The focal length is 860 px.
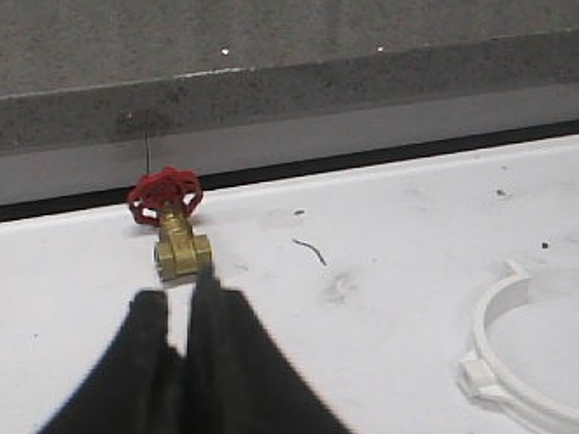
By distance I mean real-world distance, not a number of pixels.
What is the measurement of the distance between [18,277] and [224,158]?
0.572 ft

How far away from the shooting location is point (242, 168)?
25.06 inches

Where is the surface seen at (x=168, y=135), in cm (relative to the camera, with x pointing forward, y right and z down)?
(59.9, -8.5, -5.7)

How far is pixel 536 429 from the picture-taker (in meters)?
0.45

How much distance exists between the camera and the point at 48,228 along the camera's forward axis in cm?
58.3

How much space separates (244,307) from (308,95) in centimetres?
50.3

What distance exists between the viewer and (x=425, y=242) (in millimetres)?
586

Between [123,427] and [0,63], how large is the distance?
1.798 feet

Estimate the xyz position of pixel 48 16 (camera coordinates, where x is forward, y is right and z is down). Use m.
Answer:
(0.657, -0.191, -0.159)

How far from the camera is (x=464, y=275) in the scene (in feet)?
1.83

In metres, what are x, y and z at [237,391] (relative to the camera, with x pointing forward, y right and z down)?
(0.093, -0.006, 0.019)

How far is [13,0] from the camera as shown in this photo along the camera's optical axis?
0.69 meters

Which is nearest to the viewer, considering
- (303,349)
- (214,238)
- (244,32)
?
(303,349)

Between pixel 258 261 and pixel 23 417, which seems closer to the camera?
pixel 23 417

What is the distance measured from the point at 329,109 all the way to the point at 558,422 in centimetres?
26.8

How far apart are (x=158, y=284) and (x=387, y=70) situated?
0.744 ft

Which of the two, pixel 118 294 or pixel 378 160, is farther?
pixel 378 160

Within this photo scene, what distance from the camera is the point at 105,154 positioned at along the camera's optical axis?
591 mm

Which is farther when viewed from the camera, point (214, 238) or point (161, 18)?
point (161, 18)

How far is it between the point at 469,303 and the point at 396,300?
4.3 centimetres

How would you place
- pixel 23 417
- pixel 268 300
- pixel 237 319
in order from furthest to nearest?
1. pixel 268 300
2. pixel 23 417
3. pixel 237 319

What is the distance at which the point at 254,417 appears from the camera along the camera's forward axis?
88mm

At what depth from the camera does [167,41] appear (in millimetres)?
620
